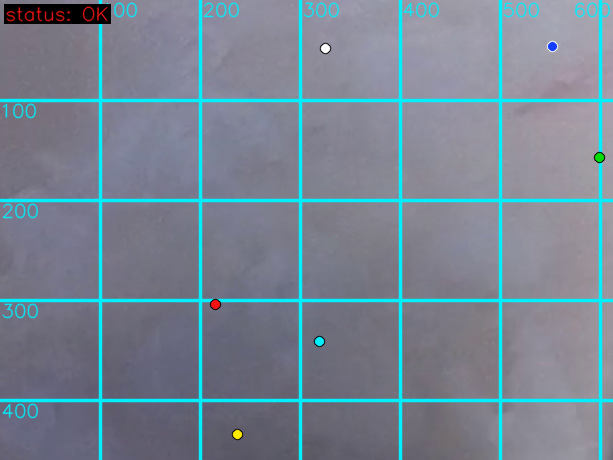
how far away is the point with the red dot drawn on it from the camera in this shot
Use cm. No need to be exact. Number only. 12
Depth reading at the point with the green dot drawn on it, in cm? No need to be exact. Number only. 11
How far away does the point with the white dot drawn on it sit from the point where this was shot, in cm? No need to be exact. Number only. 12
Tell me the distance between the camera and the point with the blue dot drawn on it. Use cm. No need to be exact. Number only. 12
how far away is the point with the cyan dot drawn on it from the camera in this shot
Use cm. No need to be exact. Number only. 12
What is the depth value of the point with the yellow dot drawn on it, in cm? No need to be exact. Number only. 12
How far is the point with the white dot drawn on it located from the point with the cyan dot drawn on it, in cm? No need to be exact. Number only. 5
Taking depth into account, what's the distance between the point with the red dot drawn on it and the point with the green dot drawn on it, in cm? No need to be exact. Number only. 7
